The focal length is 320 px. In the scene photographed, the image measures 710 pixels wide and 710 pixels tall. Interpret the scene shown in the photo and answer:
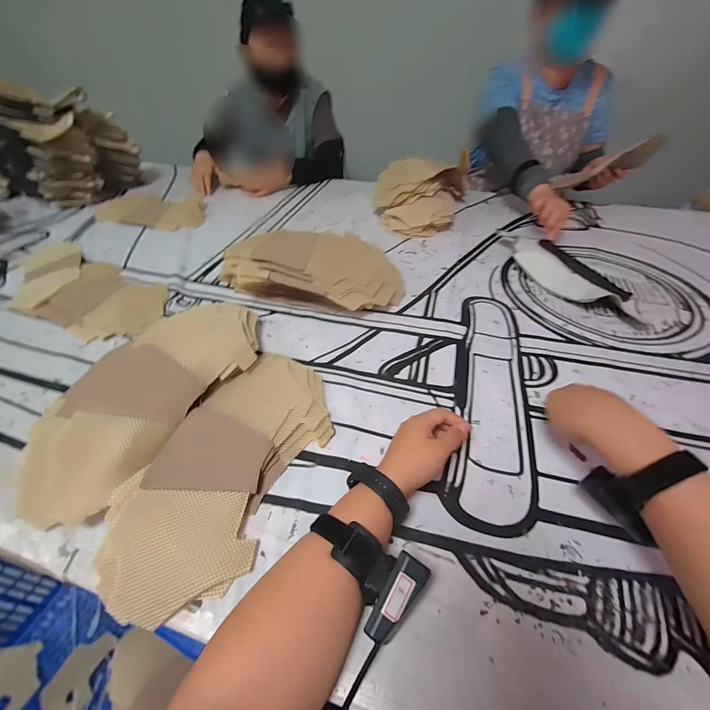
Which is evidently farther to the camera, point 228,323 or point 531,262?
point 531,262

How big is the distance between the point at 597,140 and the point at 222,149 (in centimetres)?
138.4

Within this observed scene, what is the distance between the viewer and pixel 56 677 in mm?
857

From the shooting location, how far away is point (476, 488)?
1.269ft

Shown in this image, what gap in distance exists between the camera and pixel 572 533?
352mm

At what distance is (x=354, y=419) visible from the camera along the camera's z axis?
17.79 inches

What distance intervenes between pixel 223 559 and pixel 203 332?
32.1 centimetres

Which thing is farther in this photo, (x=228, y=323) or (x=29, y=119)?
(x=29, y=119)

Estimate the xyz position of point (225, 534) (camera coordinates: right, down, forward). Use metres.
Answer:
(-0.136, 0.189, 0.341)

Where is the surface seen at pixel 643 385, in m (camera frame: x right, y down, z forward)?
(0.433, 0.046, 0.485)

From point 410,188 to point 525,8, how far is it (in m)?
0.707

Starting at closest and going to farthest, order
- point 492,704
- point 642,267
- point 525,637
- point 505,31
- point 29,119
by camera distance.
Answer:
1. point 492,704
2. point 525,637
3. point 642,267
4. point 29,119
5. point 505,31

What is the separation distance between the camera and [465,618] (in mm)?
302

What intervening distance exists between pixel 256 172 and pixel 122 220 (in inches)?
19.86

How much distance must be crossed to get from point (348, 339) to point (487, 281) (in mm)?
348

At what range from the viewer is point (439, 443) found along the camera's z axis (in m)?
0.358

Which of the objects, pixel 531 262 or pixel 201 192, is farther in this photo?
pixel 201 192

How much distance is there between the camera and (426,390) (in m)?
0.490

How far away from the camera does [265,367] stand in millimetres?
495

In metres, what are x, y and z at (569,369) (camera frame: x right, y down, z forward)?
(0.342, 0.023, 0.516)

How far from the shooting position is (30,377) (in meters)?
0.529

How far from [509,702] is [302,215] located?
1.018 meters

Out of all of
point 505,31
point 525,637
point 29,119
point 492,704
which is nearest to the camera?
point 492,704
